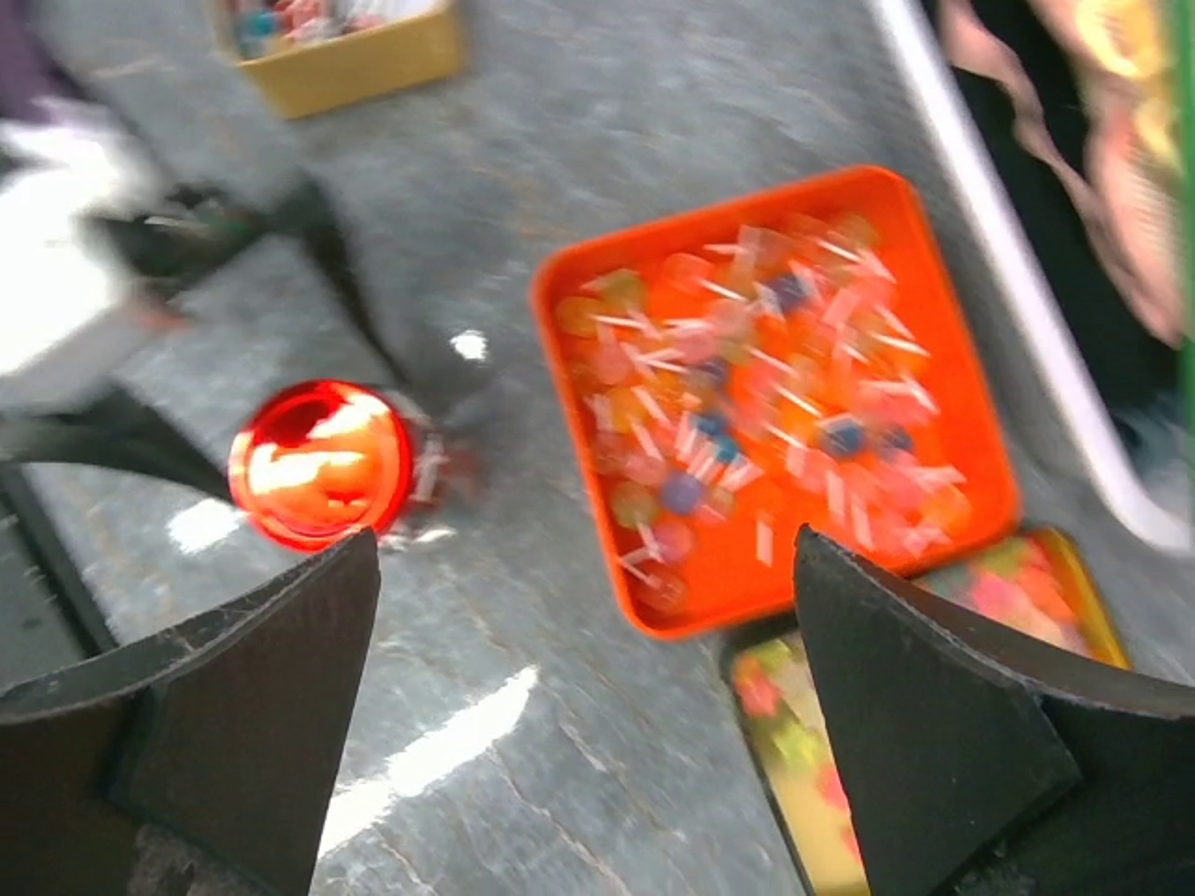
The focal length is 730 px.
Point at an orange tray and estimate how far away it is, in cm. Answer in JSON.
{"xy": [732, 587], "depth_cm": 37.2}
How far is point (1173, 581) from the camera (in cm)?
37.6
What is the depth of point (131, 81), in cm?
40.8
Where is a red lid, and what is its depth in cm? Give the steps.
Location: (322, 465)
Edge pixels: (230, 488), (410, 439)
Size in the image = √((410 − 230)² + (488 − 439)²) = 187 px
True size ≈ 6.7 cm
Depth = focal length × true size ÷ size in the image = 730 × 6.7 ÷ 187 = 26.2 cm
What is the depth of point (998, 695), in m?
0.07
